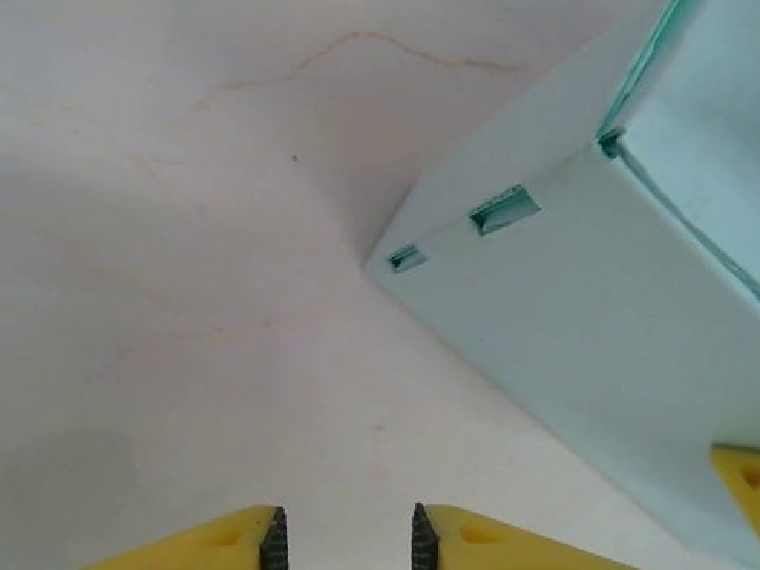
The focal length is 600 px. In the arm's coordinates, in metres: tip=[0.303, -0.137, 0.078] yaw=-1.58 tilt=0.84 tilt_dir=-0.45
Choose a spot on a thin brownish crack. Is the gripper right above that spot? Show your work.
Thin brownish crack: pixel (356, 36)
Going straight down, the gripper lands at: (242, 520)
Error right in the image ≈ 0.032 m
Error up in the image ≈ 0.151 m
Image right, in the arm's axes = (cos(yaw), sin(yaw)) = (cos(-1.58), sin(-1.58)) = (-0.009, -1.000)
Image up, in the arm's axes = (-sin(yaw), cos(yaw)) = (1.000, -0.009)
Move = error right * image right + error up * image up = 0.032 * (-0.009, -1.000) + 0.151 * (1.000, -0.009) = (0.151, -0.033) m
Goal = tip + move = (0.303, -0.137) + (0.151, -0.033) = (0.454, -0.170) m
Distance to move = sqrt(0.151^2 + (-0.033)^2) = 0.155 m
Lined up (within 0.02 m)? 0.155 >= 0.02, so no
